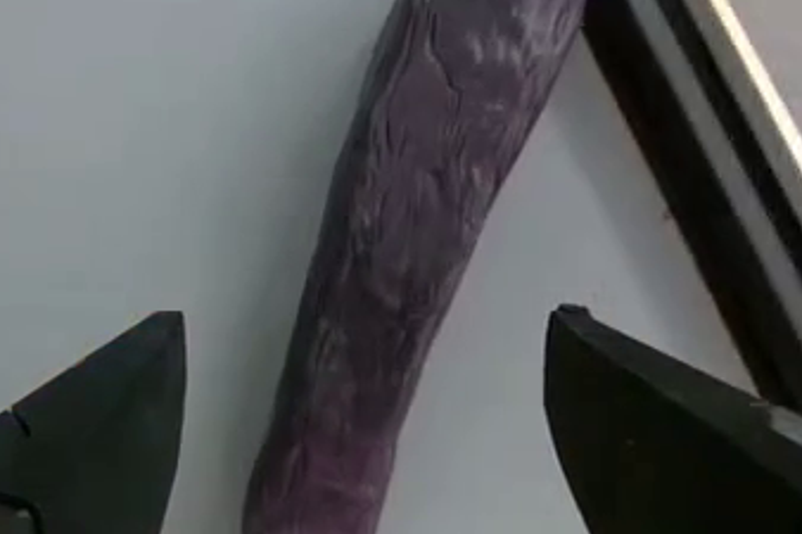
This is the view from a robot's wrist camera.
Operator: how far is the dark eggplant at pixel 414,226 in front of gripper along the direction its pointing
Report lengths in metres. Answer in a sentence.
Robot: Projected onto the approach axis, the distance from the fingertips to the dark eggplant at pixel 414,226 comes to 0.035 metres.
